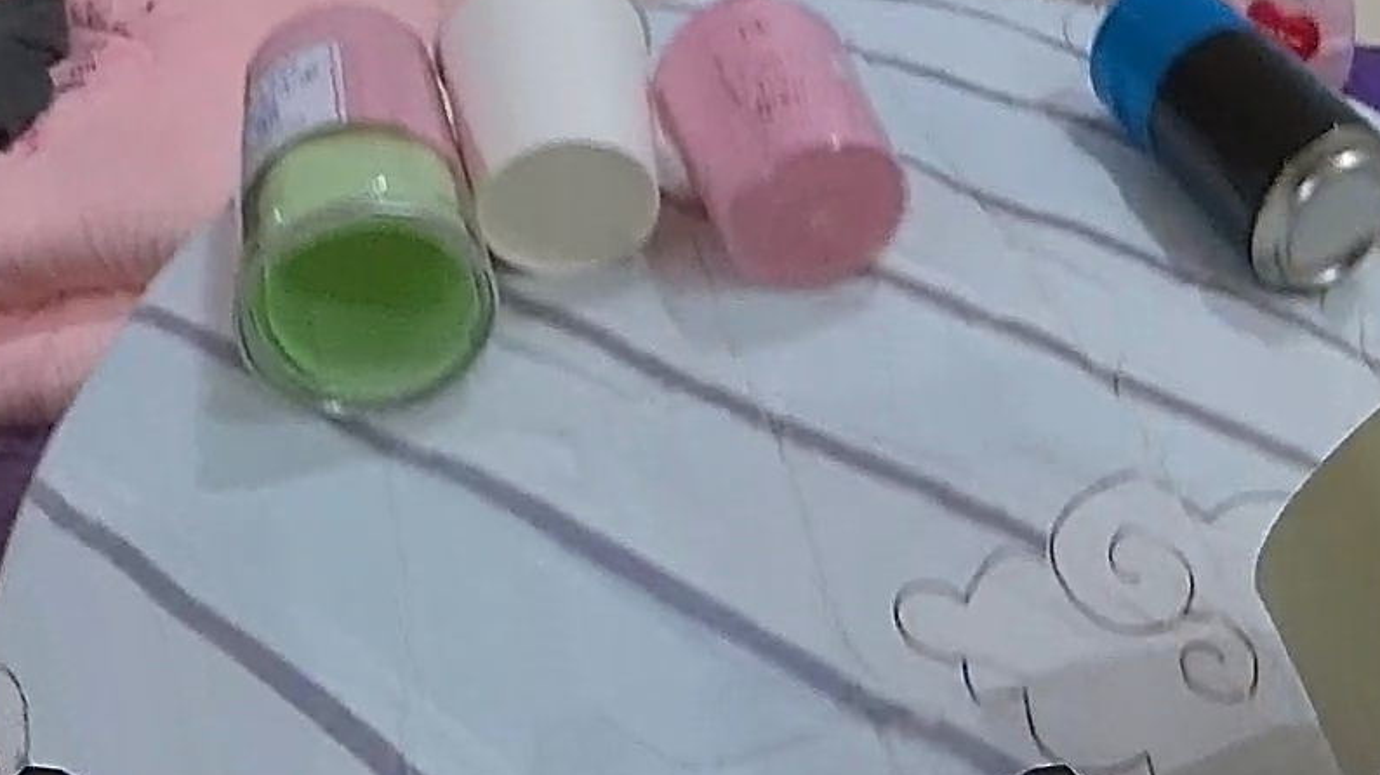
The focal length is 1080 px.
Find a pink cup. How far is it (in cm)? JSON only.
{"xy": [770, 120], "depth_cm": 27.0}
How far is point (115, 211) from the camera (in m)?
0.726
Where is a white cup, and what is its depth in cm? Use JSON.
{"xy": [548, 42], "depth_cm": 29.9}
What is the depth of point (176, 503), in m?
0.274
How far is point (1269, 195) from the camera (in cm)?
25.2
